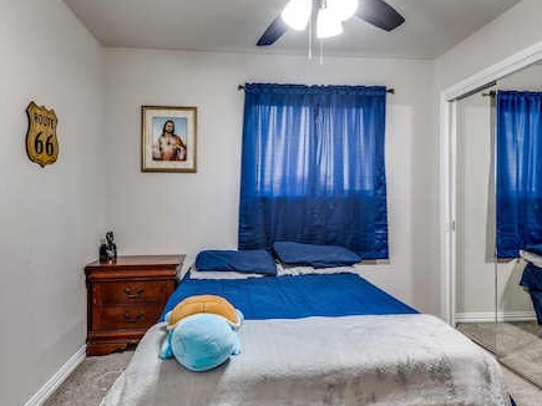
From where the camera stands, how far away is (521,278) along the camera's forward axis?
9.13 ft

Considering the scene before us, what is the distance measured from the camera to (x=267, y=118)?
134 inches

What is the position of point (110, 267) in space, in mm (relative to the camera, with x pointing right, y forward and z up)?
(-1258, 2920, -499)

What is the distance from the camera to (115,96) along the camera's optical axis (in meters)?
3.34

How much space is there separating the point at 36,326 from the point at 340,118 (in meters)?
2.84

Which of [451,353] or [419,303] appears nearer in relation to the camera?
[451,353]

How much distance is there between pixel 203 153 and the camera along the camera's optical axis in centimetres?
342

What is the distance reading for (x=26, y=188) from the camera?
2.10 m

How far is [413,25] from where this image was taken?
2830 mm

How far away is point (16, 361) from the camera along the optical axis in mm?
1995

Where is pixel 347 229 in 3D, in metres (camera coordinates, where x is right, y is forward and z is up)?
(0.72, 3.50, -0.25)

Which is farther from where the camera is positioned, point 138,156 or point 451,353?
point 138,156

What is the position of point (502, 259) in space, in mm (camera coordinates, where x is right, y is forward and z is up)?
(1883, 2983, -457)

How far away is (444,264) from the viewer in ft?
11.3

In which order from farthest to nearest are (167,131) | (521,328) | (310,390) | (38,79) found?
1. (167,131)
2. (521,328)
3. (38,79)
4. (310,390)

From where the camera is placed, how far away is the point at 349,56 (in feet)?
11.5

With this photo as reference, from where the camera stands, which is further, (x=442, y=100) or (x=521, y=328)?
(x=442, y=100)

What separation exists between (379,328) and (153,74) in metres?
2.87

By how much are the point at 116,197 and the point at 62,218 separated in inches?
32.8

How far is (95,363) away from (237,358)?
6.12 feet

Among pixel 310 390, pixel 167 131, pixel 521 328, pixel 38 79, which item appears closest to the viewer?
pixel 310 390

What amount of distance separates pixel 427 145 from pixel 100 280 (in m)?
3.22

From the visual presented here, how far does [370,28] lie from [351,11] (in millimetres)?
1226
